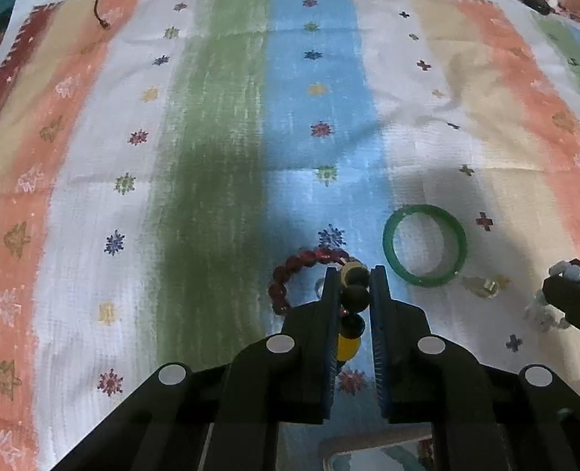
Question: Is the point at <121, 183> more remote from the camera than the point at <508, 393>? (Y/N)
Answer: Y

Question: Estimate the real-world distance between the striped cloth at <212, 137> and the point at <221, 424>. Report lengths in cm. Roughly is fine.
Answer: It's about 30 centimetres.

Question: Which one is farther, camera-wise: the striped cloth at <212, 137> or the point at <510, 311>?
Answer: My answer is the striped cloth at <212, 137>.

